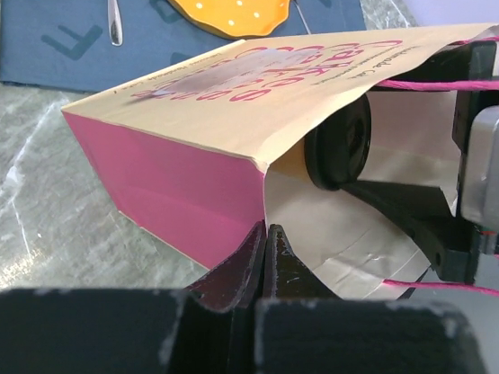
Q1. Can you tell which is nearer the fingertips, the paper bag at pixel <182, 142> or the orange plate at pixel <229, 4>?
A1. For the paper bag at pixel <182, 142> versus the orange plate, the item nearer the tool tip is the paper bag.

